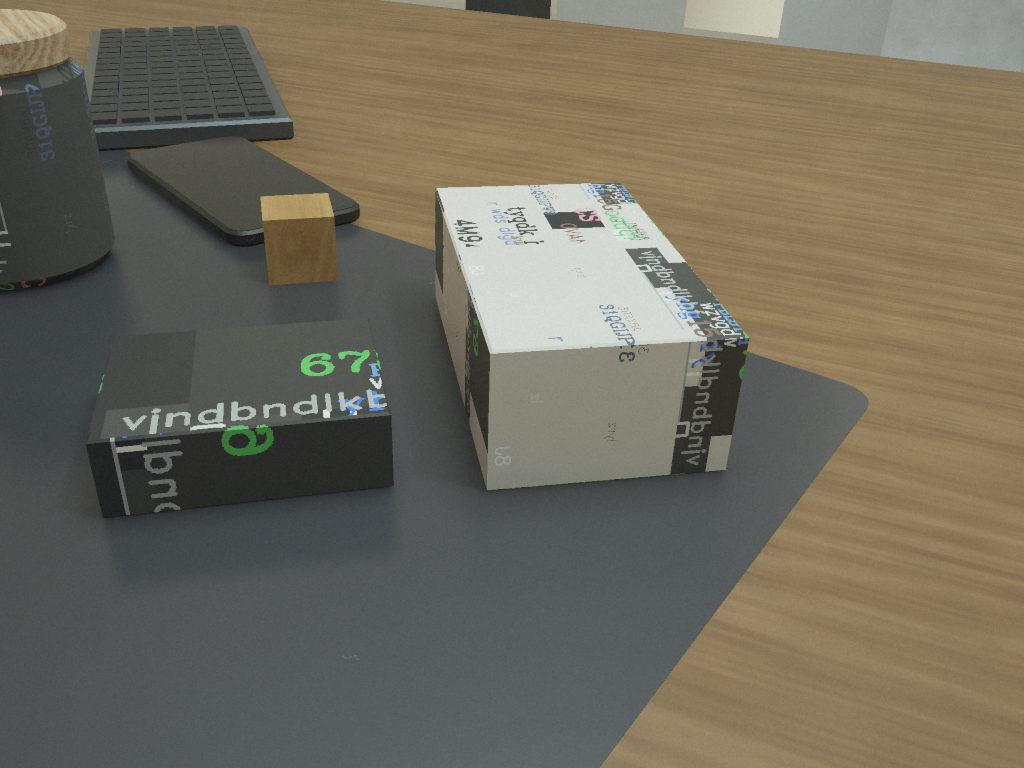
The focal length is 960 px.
Please determine how far apart the cube seen at 299,238 and the box seen at 581,337 are. No need to be exact. Roughly 0.18 m.
Looking from the camera, how much further away is pixel 921,401 than the box seen at 581,337? No need to be exact. Roughly 0.07 m.
So how far away from us is the cube seen at 299,238 in this picture? No need to be exact. Roughly 0.42 m.
Which sits further from the lens, pixel 675,470 or the phone seen at 230,184? The phone seen at 230,184.
Judging from the image, how far is the phone seen at 230,184 from pixel 171,406? No need to be exact. Roughly 0.26 m.
What's the spatial distance between pixel 92,183 and pixel 921,401? No need to be exact. Roughly 0.36 m.
